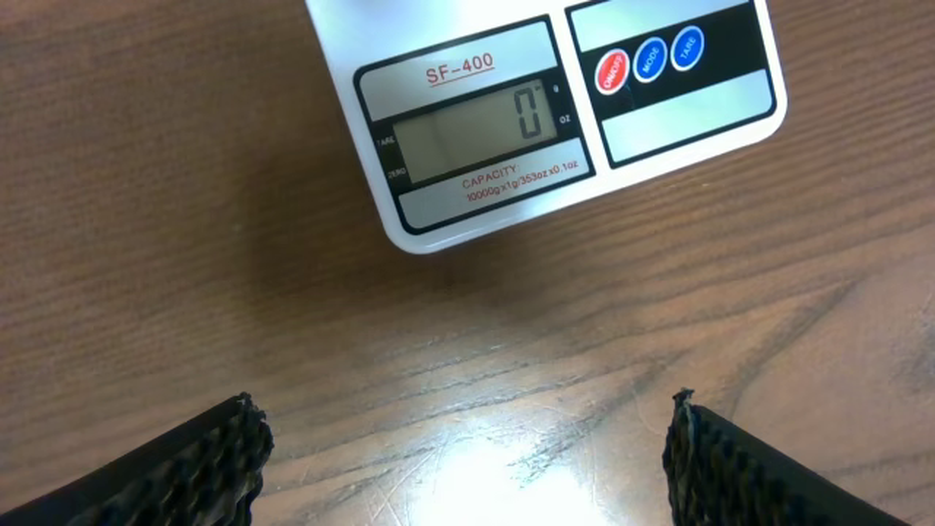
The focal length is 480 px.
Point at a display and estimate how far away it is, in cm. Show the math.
Location: (498, 123)
Edge pixels: (403, 154), (549, 106)
Span in pixels = √((549 - 403)² + (154 - 106)²) = 154 px
Physical span ≈ 5.1 cm
Depth = focal length · physical span / span in pixels = 480 · 5.1 / 154 = 15.9 cm
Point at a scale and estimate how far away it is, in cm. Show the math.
Location: (531, 103)
Edge pixels: (349, 126), (777, 126)
Span in pixels = 777 - 349 = 428 px
Physical span ≈ 15.1 cm
Depth = focal length · physical span / span in pixels = 480 · 15.1 / 428 = 16.9 cm
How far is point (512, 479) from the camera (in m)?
0.17
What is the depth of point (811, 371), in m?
0.18
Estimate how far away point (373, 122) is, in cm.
15.1
